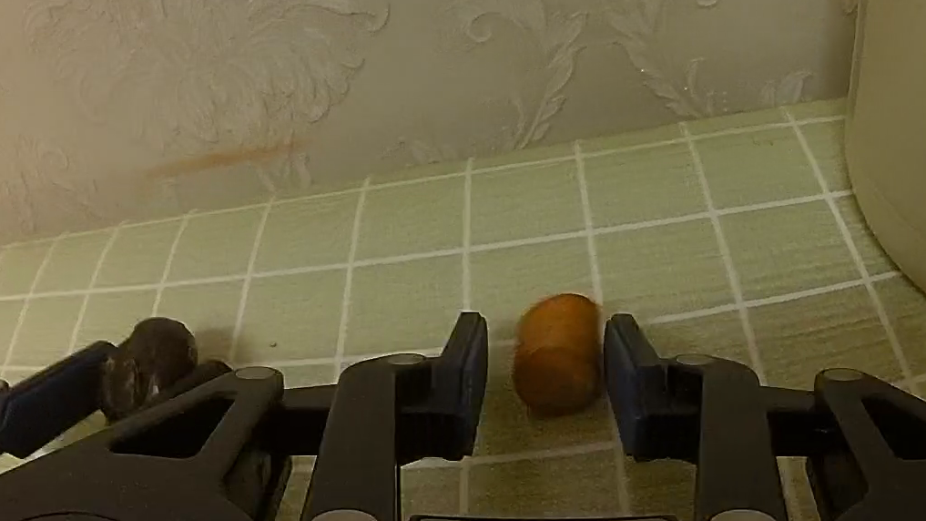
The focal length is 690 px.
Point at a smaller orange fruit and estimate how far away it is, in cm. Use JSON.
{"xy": [556, 364], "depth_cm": 14.1}
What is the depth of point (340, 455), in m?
0.07
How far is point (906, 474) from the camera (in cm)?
6.0
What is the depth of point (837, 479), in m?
0.07
